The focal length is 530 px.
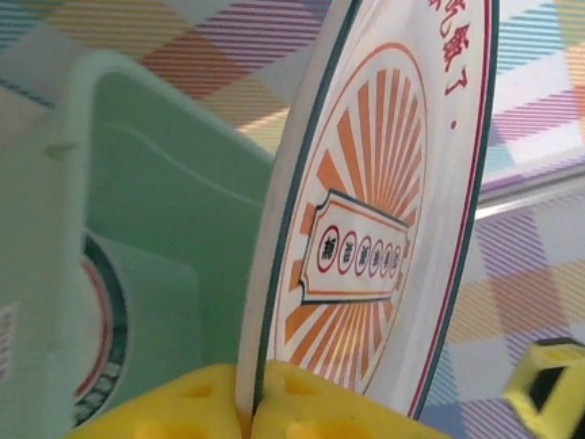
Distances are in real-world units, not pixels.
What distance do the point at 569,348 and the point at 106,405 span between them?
33.9 cm

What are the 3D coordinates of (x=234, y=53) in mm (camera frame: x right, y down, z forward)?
(-53, -154, 483)

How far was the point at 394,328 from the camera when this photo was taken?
0.636 feet

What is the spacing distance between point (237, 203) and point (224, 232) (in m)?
0.064

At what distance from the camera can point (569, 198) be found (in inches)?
33.61

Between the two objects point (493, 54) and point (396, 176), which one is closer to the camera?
point (396, 176)

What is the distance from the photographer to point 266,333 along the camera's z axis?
0.250ft

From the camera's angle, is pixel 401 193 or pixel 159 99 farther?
pixel 159 99

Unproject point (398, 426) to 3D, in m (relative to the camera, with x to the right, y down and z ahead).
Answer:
(0.013, 0.026, 0.071)

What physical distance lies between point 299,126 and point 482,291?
0.867m

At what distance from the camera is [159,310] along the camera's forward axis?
1.808ft

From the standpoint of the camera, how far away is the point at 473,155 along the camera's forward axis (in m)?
0.213

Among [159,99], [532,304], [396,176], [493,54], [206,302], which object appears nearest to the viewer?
[396,176]

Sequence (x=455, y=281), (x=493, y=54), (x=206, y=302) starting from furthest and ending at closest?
(x=206, y=302)
(x=455, y=281)
(x=493, y=54)

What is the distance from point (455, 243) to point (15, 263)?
0.218m

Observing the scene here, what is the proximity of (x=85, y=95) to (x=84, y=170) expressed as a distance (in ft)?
0.138

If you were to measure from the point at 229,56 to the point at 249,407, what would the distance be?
0.452m

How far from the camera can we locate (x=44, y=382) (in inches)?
8.33

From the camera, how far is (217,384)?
82 millimetres

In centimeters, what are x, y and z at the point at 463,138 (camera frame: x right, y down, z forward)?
(6.3, -3.0, 20.3)

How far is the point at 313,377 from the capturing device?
0.278 feet

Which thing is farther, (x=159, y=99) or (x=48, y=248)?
(x=159, y=99)

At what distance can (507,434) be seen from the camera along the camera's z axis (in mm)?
815
